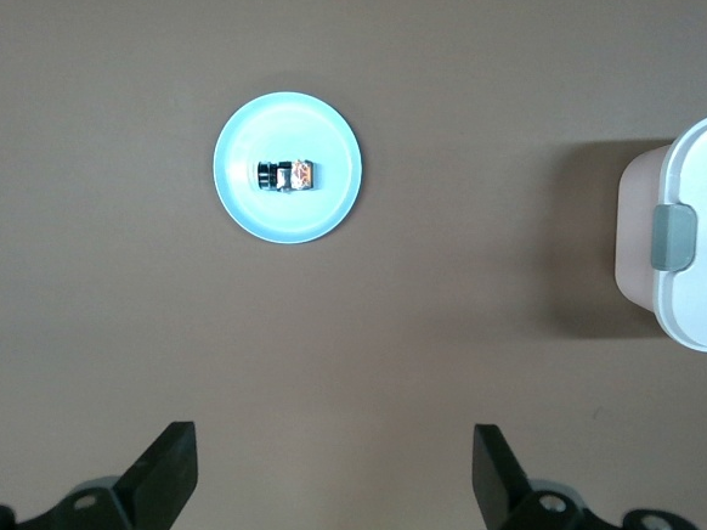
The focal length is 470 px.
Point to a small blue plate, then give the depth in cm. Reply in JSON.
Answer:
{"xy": [327, 204], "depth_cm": 60.8}

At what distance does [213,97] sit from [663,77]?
568 millimetres

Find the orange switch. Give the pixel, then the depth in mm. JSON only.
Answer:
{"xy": [288, 173], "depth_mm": 585}

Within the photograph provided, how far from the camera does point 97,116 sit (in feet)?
1.994

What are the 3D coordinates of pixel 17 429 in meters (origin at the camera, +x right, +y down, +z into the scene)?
(-0.471, 0.231, 0.663)

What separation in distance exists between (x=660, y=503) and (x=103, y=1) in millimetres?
999

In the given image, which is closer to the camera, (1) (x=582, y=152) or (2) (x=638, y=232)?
(2) (x=638, y=232)

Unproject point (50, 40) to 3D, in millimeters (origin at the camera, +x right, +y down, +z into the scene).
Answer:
(-380, -281, 599)

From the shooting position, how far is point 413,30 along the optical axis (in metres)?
0.583

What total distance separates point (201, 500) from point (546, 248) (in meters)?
0.593

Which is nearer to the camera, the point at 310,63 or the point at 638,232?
the point at 638,232

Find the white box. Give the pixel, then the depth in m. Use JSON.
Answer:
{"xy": [706, 236], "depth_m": 0.455}

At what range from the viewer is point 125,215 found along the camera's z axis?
0.622 metres

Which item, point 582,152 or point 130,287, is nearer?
point 582,152

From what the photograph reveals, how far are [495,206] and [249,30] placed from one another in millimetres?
379

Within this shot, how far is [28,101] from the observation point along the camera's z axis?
1.995ft

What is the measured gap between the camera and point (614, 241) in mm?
605

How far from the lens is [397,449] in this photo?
649mm

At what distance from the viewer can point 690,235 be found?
17.89 inches

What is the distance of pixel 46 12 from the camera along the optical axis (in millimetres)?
595
